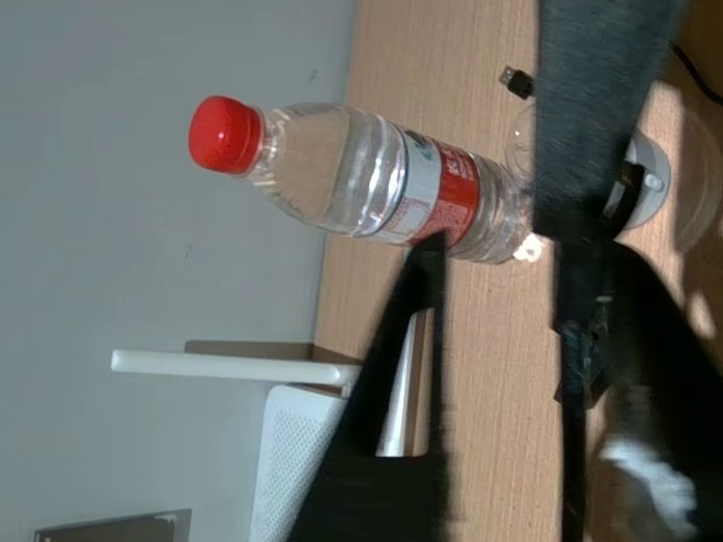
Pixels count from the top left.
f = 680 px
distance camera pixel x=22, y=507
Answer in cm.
Depth: 46.2 cm.
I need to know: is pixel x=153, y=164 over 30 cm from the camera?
yep
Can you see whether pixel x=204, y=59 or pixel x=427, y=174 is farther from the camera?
Pixel x=204, y=59 is further.
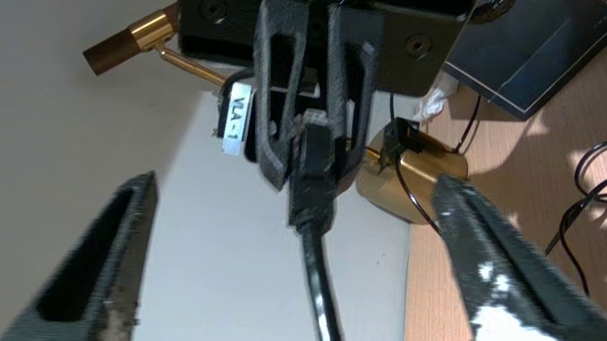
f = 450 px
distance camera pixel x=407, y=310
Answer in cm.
Depth: 62.2 cm.
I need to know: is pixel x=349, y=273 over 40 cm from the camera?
yep
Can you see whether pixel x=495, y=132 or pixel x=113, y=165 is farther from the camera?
Pixel x=495, y=132 is further.
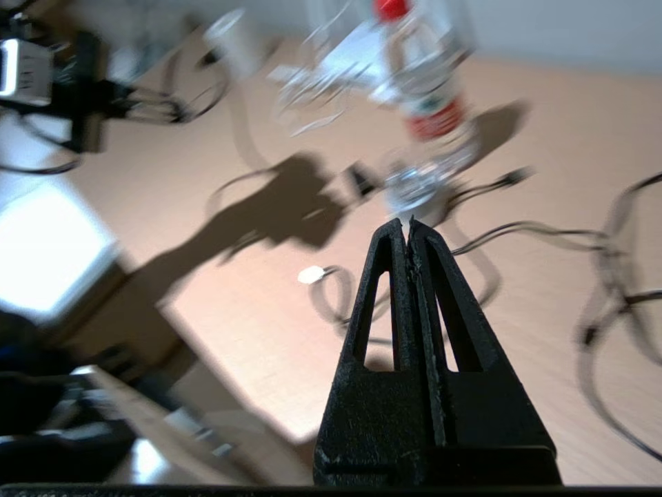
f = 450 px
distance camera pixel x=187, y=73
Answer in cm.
Depth: 103.6 cm.
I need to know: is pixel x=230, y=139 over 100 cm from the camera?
nope
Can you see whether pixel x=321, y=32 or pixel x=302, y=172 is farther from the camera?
Pixel x=321, y=32 is further.
